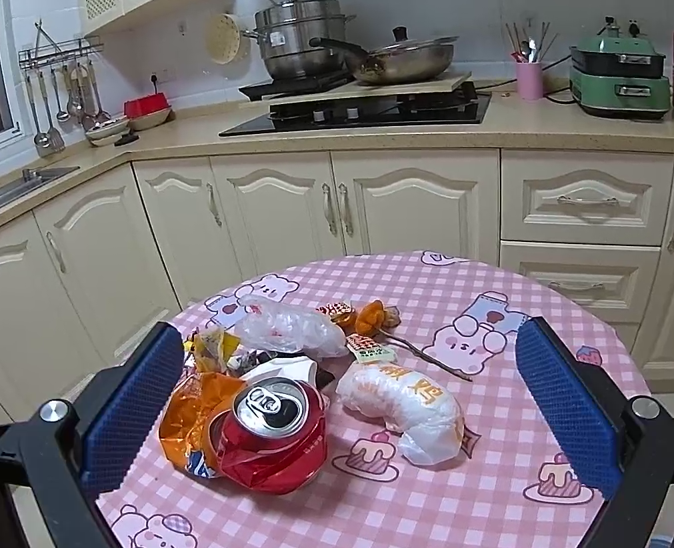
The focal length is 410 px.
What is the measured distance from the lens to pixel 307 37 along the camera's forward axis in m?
1.071

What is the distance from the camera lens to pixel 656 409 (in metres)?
0.065

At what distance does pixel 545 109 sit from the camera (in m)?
0.886

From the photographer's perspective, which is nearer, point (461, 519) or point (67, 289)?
point (461, 519)

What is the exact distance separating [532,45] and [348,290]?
998 mm

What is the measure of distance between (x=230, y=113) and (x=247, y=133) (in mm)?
529

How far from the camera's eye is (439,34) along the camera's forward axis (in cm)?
116.0

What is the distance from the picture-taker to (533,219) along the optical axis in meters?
0.836

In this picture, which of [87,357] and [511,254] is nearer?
[511,254]

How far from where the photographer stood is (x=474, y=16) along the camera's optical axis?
1.079 m

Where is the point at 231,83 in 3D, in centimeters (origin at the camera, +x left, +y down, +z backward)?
(46.7, -80.6, -160.0)

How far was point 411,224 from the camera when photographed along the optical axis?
97.1 cm

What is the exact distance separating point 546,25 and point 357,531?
1364 mm

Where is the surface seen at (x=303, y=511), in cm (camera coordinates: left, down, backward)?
(2.7, 18.4, -27.7)

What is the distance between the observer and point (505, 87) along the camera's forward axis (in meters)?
1.131

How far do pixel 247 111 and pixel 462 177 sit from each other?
1033 mm

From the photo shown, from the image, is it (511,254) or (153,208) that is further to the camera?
(153,208)
